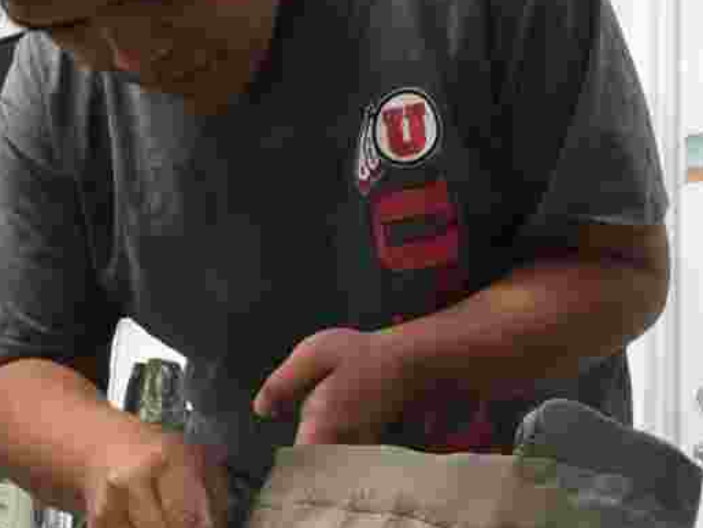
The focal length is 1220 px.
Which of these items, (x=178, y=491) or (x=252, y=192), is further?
(x=252, y=192)

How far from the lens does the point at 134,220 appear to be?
85 centimetres

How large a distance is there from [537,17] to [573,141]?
0.30 ft

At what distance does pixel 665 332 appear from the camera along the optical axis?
74.5 inches

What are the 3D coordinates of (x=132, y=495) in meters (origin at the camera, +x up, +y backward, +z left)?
(-0.13, -0.68, 0.12)

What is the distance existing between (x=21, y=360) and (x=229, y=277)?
0.56ft

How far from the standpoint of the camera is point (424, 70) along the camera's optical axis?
30.4 inches

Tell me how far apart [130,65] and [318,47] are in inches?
4.9

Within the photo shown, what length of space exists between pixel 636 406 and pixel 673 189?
356mm

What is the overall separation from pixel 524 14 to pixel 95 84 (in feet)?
1.02

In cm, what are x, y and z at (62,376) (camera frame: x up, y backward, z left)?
(-8, -85, 20)

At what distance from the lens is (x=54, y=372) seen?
33.5 inches

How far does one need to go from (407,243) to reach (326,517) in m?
0.21

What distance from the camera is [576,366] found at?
75 cm

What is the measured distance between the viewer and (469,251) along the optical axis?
784 mm

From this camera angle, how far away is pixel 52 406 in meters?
0.80

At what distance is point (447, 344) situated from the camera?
0.69 metres

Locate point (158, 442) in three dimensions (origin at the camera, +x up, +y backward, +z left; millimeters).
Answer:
(-102, -712, 110)

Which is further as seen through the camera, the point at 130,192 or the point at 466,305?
the point at 130,192

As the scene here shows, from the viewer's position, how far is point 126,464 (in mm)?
690
